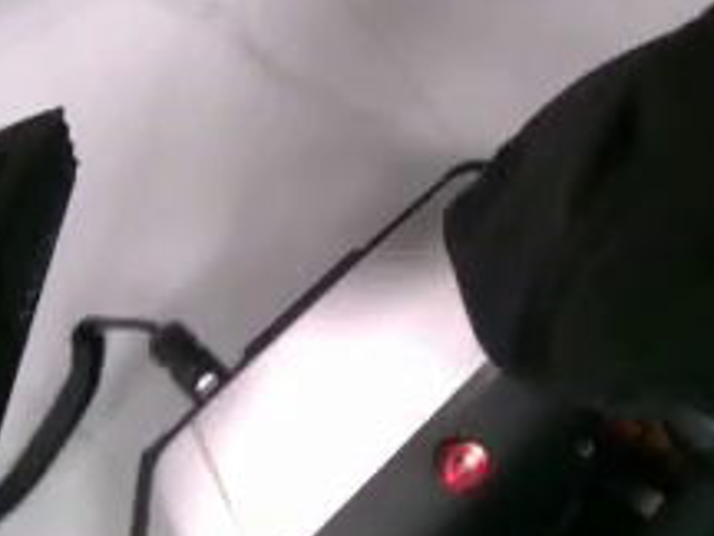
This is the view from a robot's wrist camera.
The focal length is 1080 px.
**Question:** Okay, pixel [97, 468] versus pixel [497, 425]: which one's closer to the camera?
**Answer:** pixel [497, 425]

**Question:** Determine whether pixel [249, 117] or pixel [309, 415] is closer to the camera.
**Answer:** pixel [309, 415]

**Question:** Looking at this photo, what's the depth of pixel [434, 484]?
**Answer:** 58.3 centimetres

